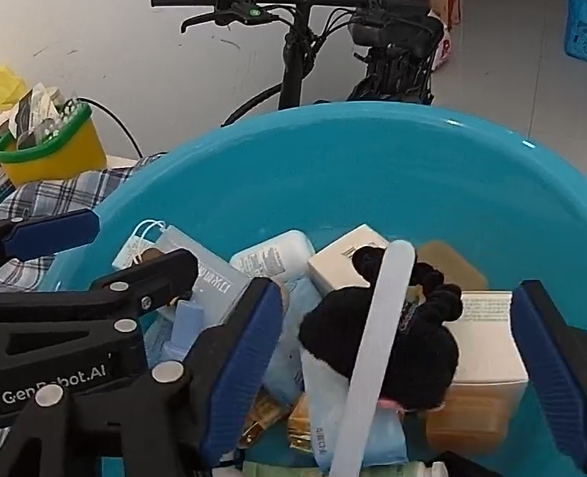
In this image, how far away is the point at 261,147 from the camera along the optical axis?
0.331 metres

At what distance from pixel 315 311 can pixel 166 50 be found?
3.184 ft

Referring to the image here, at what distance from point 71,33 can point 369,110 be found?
74.1 cm

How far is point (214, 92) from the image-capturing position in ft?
3.826

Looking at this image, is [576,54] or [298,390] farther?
[576,54]

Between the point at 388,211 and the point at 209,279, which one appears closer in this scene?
the point at 209,279

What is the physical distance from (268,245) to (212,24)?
974 mm

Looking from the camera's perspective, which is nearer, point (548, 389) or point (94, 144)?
point (548, 389)

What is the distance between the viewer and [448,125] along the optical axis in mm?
281

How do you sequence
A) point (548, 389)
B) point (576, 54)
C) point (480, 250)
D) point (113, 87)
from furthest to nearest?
point (576, 54) → point (113, 87) → point (480, 250) → point (548, 389)

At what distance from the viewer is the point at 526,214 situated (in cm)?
24.2

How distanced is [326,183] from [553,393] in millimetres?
273

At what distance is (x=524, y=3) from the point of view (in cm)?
258.0

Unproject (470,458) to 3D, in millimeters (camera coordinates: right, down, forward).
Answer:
(88, 125, 204)

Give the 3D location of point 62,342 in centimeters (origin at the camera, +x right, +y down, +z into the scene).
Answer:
(-6.8, 3.2, 11.2)

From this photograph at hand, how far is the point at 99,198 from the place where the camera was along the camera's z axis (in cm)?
47.4

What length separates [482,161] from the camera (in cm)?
26.6

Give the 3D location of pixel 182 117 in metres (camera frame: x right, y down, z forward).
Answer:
(-0.297, -0.301, 1.088)

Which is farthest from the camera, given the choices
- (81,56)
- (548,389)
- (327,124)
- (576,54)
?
(576,54)

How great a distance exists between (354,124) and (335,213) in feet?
0.238

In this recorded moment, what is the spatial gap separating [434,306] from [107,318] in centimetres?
13.6

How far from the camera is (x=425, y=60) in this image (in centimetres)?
125.2

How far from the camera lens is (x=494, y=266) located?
0.270m
